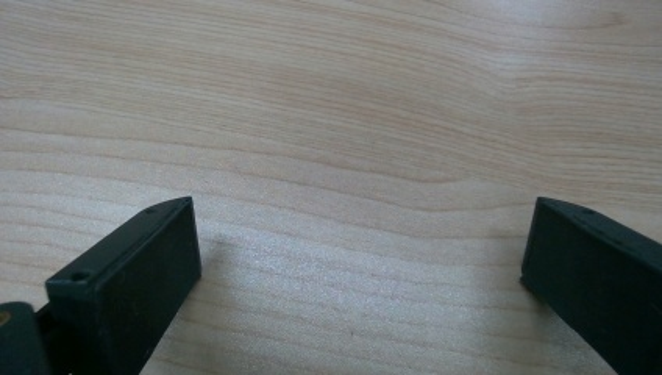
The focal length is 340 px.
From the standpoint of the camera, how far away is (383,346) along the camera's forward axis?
0.285ft

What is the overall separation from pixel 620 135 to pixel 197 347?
150 mm

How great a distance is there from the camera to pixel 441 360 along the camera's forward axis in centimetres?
8.5

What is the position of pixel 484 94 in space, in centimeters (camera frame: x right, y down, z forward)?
(5.7, -3.4, 12.5)

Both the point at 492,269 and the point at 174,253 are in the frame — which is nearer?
the point at 174,253

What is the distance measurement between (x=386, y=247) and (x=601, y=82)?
0.107 meters

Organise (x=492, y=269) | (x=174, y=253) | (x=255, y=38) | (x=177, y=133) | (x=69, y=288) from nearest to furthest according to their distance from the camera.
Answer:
(x=69, y=288) → (x=174, y=253) → (x=492, y=269) → (x=177, y=133) → (x=255, y=38)

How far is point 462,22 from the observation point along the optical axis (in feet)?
0.468

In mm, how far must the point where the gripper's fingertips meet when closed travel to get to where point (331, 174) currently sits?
14

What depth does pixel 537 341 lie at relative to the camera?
8.7 centimetres

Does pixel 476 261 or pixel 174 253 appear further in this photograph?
pixel 476 261

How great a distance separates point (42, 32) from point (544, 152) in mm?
201

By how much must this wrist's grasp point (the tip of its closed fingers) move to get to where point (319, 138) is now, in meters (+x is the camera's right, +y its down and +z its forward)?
(-0.013, -0.023, 0.004)

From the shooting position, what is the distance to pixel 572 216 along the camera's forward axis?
0.071m

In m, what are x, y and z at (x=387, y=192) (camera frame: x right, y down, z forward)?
(0.018, 0.002, 0.107)

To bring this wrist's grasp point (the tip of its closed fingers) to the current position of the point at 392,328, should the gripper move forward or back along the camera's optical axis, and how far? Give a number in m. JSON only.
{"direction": "back", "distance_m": 0.023}

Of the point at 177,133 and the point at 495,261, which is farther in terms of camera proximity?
the point at 177,133

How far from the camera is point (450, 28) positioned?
0.141 m

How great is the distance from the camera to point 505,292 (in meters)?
0.093

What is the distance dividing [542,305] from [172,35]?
0.534 ft

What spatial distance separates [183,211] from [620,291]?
0.281 ft

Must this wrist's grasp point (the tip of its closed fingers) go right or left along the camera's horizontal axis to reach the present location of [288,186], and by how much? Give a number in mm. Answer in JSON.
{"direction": "left", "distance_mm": 22}

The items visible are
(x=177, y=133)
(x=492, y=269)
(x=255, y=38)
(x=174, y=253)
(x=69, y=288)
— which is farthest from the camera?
(x=255, y=38)

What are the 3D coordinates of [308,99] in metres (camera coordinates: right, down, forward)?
(-0.008, -0.032, 0.124)

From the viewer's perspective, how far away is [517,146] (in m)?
0.114

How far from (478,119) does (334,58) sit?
0.059 metres

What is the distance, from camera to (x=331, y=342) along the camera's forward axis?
0.087 m
